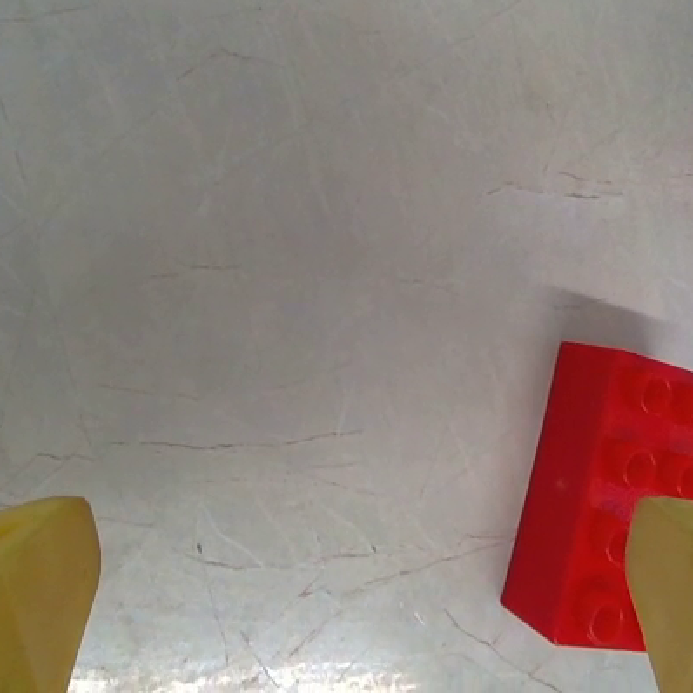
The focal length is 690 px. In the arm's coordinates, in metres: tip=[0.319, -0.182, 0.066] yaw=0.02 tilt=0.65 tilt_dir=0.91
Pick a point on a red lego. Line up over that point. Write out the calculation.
Red lego: at (629, 415)
Spot straight below the gripper: (259, 464)
Error right in the picture ≈ 0.077 m
Error up in the picture ≈ 0.006 m
Picture right, in the arm's axes = (cos(yaw), sin(yaw)) = (cos(0.02), sin(0.02)) = (1.000, 0.020)
Picture up, in the arm's axes = (-sin(yaw), cos(yaw)) = (-0.020, 1.000)
Move = error right × picture right + error up × picture up = 0.077 × (1.000, 0.020) + 0.006 × (-0.020, 1.000) = (0.077, 0.008) m
New position = tip + move = (0.319, -0.182) + (0.077, 0.008) = (0.396, -0.174) m
Length of the move = √(0.077² + 0.008²) = 0.077 m
Lined up before the move (within 0.02 m)? 0.077 ≥ 0.02, so no
